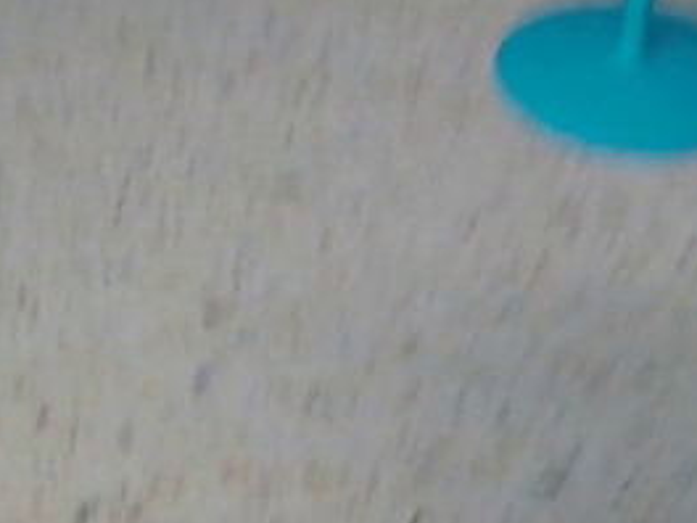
**Question:** Report the depth value at the spot at pixel 146,109. (in centimetres) Reply in plain English.
**Answer:** It's roughly 28.1 centimeters from the lens.

**Question:** Tell me the distance between the spot at pixel 568,513 and the spot at pixel 561,429. (in centimetres) Reply in plain English.
**Answer:** My estimate is 1.9 centimeters.

**Question:** From where this photo was taken, how far away is the spot at pixel 568,513 (centimetres)? Reply in plain English.
**Answer:** That's 18.6 centimeters.

**Question:** The spot at pixel 616,22 is it farther from camera than the spot at pixel 671,468?
**Answer:** Yes.

